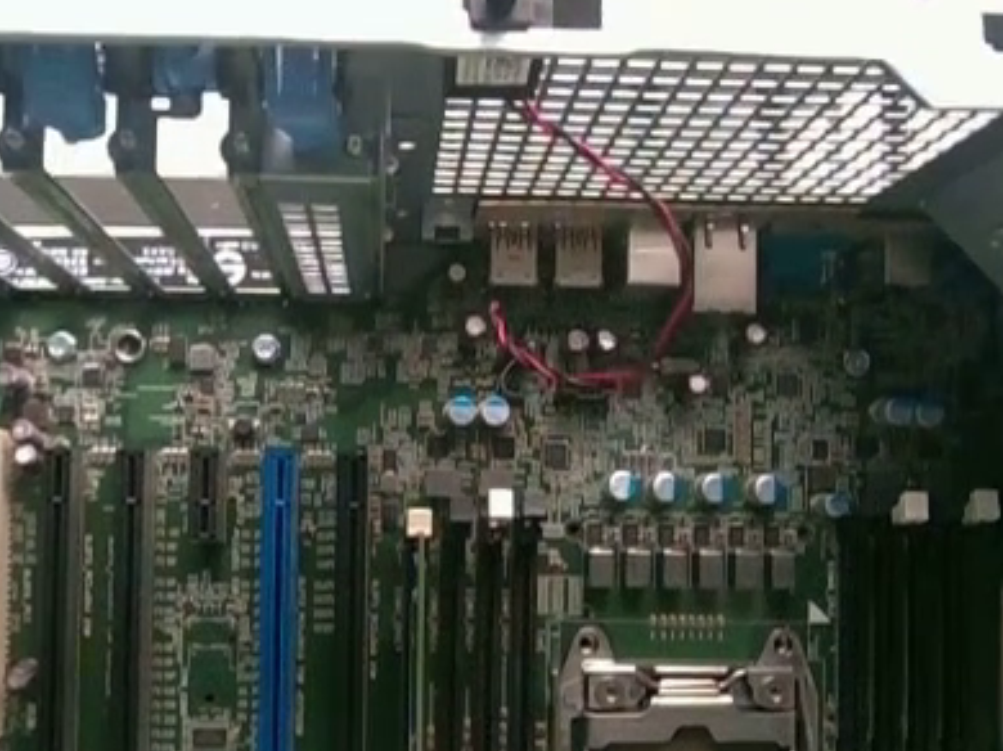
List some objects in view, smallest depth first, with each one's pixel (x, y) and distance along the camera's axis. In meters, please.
- black RAM slot: [204, 469], 0.282 m
- red wire: [623, 376], 0.293 m

